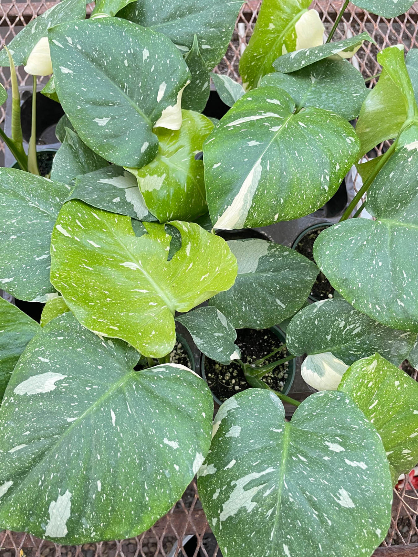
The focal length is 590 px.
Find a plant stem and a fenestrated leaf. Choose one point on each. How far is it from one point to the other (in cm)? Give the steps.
Plant stem: at (33, 134), depth ≈ 68.9 cm
Fenestrated leaf: at (134, 275), depth ≈ 55.6 cm
Offset in the image plane ≈ 21.3 cm
Depth offset = 68.9 − 55.6 = 13.3 cm
Distance = √(offset in the image plane² + depth offset²) = √(21.3² + 13.3²) = 25.1 cm
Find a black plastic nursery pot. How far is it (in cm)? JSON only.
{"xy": [239, 375], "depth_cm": 71.7}
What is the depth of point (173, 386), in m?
0.524
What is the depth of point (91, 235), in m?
0.556
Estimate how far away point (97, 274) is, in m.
0.542
